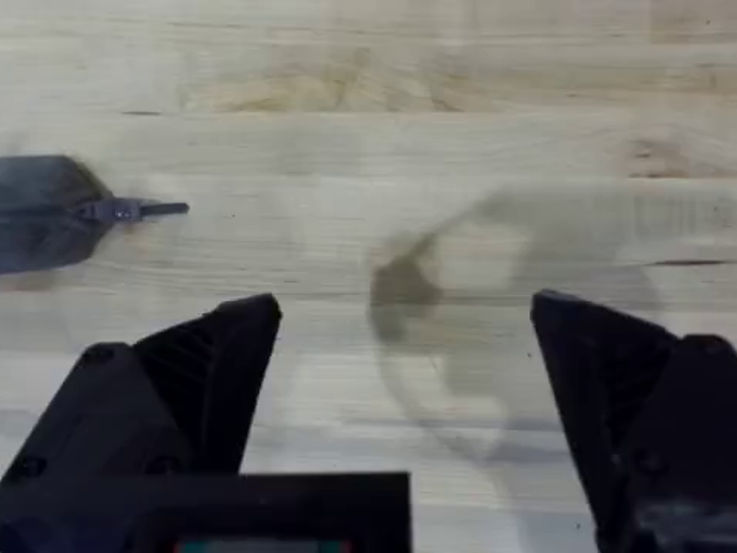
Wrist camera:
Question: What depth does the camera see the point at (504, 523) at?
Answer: 40.0 centimetres

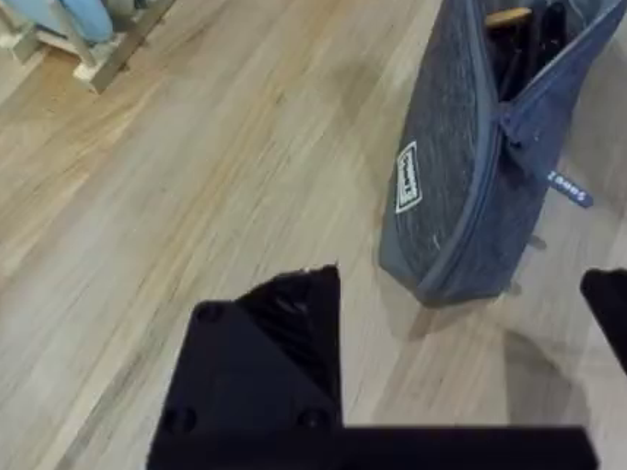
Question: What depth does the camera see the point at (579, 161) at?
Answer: 34.0 centimetres

